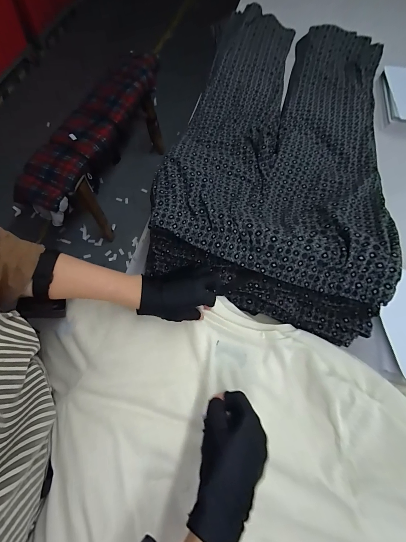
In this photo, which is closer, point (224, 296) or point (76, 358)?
point (76, 358)

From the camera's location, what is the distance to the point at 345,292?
0.451 metres

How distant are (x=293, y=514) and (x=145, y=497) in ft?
0.714

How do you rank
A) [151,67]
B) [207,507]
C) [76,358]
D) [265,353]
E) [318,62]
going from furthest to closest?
[151,67] → [318,62] → [265,353] → [76,358] → [207,507]

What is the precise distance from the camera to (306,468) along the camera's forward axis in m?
0.451

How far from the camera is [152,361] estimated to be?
0.457 metres

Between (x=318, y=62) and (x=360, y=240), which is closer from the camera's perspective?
(x=360, y=240)

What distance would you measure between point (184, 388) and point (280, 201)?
0.438 meters

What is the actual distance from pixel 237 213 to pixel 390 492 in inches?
17.76

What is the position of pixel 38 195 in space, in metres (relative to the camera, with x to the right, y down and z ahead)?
(-0.651, -0.304, 0.925)

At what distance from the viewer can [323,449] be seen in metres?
0.458

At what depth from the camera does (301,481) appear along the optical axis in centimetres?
45.4

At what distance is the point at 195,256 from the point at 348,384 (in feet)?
0.995

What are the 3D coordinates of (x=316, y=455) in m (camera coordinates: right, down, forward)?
(0.160, 0.265, 0.455)

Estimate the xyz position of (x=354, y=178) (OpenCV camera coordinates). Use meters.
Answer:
(0.356, -0.233, 0.675)

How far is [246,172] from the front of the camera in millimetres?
620

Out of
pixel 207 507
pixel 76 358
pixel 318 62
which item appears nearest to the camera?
pixel 207 507

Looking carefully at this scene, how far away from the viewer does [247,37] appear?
85.3cm

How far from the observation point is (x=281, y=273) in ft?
1.511

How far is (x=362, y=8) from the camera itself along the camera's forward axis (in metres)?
1.348

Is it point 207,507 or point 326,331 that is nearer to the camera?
point 207,507

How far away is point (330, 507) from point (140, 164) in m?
1.742

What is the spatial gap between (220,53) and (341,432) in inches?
41.00
